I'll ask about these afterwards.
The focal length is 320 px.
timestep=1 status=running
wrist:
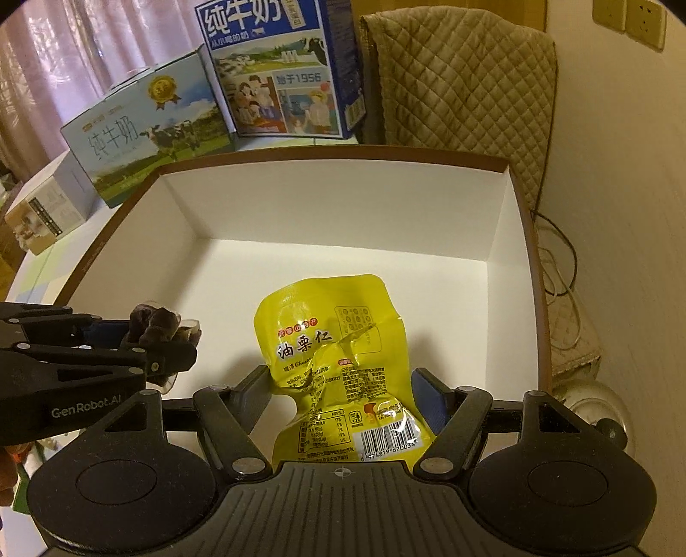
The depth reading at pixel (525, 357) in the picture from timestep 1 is 14cm.
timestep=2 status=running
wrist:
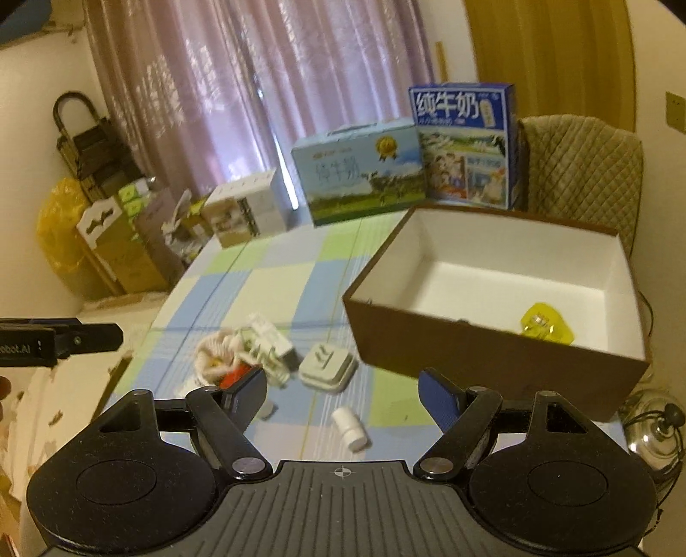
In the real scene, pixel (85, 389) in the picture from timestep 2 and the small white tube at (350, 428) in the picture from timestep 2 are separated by 117cm, point to point.
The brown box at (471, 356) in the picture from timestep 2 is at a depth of 31cm.
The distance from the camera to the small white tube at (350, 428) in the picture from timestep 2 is 33cm.
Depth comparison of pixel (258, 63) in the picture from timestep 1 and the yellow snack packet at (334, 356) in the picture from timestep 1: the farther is pixel (258, 63) in the picture from timestep 1.
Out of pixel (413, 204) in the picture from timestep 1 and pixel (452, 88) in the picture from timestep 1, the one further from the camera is pixel (452, 88) in the picture from timestep 1.
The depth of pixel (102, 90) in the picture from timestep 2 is 130cm.
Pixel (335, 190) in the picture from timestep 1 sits 27cm from the camera.
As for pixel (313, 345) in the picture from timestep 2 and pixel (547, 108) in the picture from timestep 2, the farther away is pixel (547, 108) in the picture from timestep 2.
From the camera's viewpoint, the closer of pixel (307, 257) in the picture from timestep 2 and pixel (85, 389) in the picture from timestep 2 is pixel (307, 257) in the picture from timestep 2.
